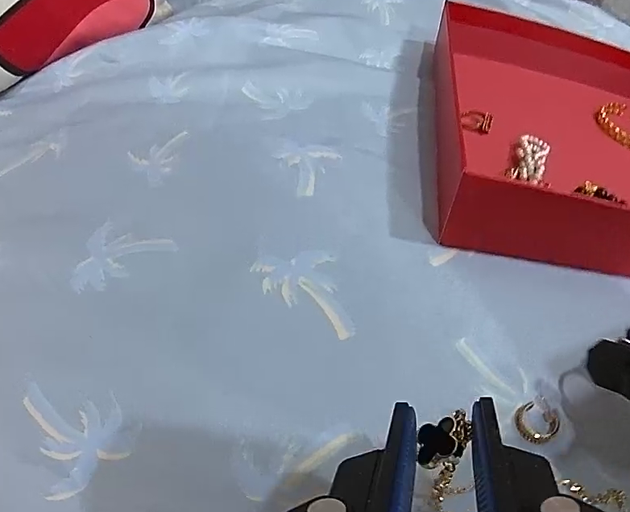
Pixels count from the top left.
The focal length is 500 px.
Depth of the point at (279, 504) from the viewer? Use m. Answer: ~0.146 m
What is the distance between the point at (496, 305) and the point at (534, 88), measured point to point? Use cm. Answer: ~24.5 cm
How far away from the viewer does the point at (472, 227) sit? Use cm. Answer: ~22.9 cm
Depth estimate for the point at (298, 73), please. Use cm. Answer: ~36.1 cm
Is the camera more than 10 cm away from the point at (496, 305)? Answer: yes
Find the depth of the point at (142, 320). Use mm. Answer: ~196 mm
